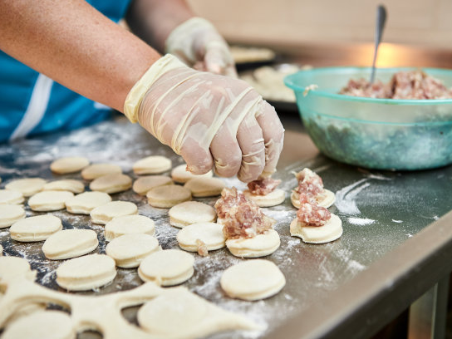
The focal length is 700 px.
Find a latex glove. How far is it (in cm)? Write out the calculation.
Pixel: (208, 119)
Edge pixels: (136, 84), (279, 155)
Apparent size = sqrt((279 - 136)^2 + (155 - 84)^2) = 160 px
Actual size ≈ 13.5 cm
Distance from the camera = focal length * actual size / apparent size = 700 * 13.5 / 160 = 59.1 cm
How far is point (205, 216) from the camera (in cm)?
60.8
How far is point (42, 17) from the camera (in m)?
0.598
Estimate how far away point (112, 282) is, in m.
0.519
